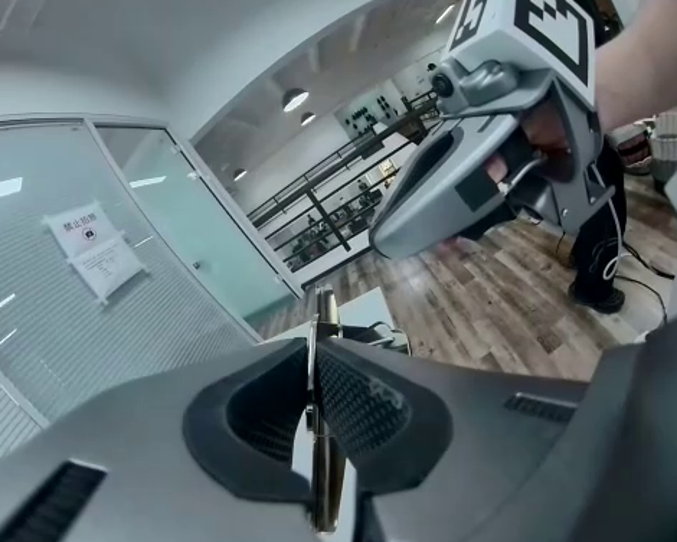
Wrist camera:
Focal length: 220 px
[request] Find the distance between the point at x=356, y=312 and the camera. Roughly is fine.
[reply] 62 cm
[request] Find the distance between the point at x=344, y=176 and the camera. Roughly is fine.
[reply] 255 cm
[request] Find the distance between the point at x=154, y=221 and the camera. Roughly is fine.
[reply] 105 cm
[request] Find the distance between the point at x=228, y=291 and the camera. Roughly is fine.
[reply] 239 cm
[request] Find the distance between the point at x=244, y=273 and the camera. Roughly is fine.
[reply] 226 cm
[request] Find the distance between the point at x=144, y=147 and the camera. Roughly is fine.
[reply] 121 cm
